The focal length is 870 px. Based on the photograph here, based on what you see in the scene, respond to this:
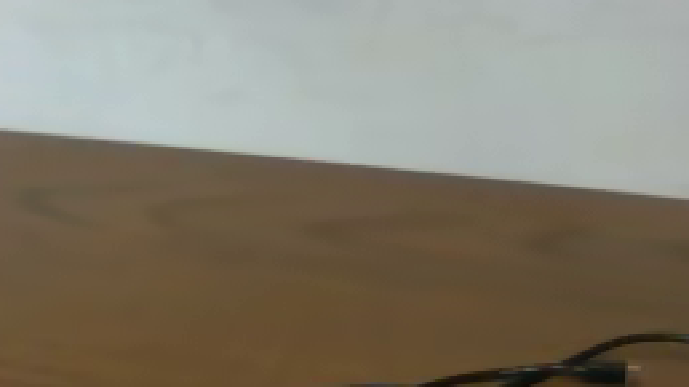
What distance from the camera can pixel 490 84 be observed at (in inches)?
23.01

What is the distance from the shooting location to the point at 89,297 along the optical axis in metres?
0.476

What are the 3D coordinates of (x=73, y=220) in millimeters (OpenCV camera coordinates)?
(-167, 18, 560)

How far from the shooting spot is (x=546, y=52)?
22.30 inches

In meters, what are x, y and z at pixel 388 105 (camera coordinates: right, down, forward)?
(0.032, -0.059, 0.609)

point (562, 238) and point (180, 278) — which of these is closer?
point (180, 278)

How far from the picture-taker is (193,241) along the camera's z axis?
53.2 cm

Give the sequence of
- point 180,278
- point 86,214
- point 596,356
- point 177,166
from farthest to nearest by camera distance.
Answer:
point 177,166 > point 86,214 > point 180,278 > point 596,356

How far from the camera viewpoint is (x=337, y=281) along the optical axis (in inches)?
19.18

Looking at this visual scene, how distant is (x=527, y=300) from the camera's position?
0.466 metres

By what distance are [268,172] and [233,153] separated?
0.044 metres

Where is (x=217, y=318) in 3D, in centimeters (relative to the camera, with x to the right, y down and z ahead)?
(-6.5, 6.6, 45.4)

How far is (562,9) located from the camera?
1.817 feet

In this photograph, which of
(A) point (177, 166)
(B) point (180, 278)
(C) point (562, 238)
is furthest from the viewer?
(A) point (177, 166)

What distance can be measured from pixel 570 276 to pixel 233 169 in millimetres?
258

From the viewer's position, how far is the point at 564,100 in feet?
1.888

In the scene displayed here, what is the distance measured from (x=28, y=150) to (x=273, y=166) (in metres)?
0.181

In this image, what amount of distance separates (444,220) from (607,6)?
168 millimetres

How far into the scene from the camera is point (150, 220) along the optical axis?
1.835ft

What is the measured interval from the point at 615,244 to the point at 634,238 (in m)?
0.014

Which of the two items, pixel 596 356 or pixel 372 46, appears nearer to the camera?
pixel 596 356

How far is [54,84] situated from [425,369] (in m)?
0.395

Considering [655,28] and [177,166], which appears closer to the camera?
[655,28]
